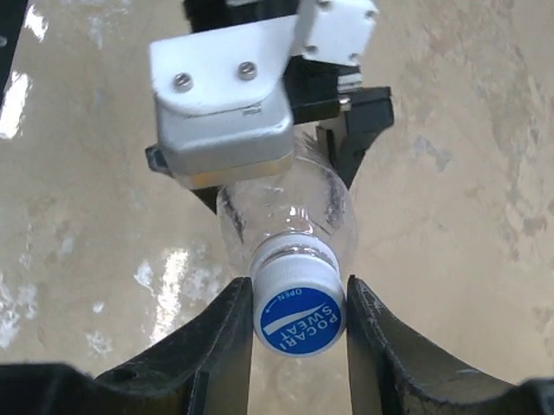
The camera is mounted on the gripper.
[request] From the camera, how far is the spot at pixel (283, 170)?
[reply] 16.3 cm, roughly.
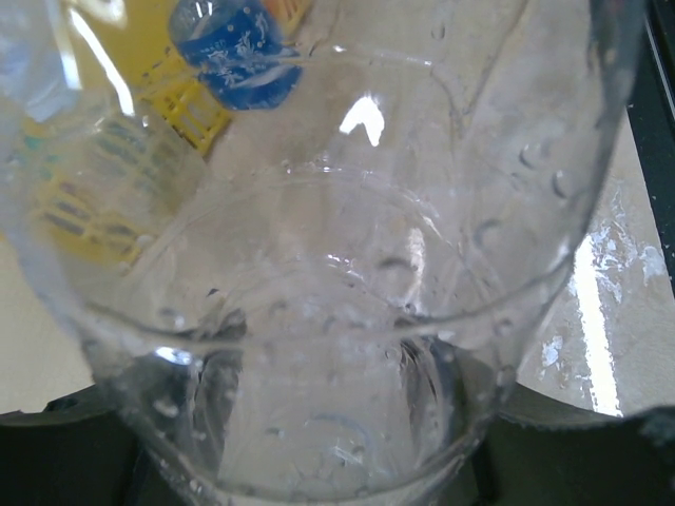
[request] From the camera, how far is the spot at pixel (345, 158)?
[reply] 55.2 cm, roughly.
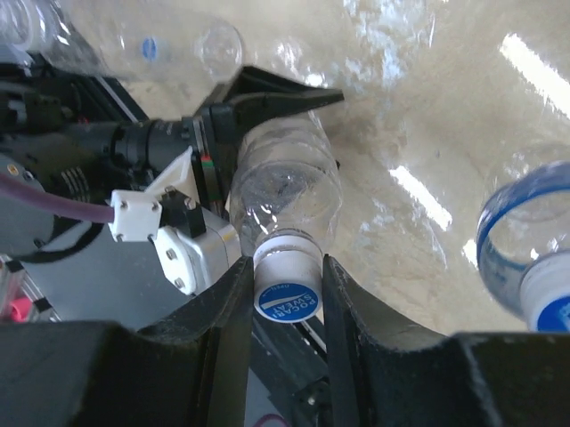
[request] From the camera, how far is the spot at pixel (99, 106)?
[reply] 47.5 cm, roughly.
